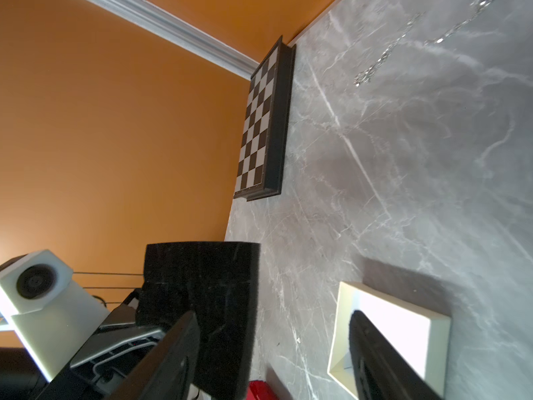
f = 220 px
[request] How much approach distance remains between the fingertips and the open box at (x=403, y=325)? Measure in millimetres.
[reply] About 69 millimetres along the axis.
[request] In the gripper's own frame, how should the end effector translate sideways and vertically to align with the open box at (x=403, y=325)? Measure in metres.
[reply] Shift 0.116 metres to the right and 0.099 metres down.
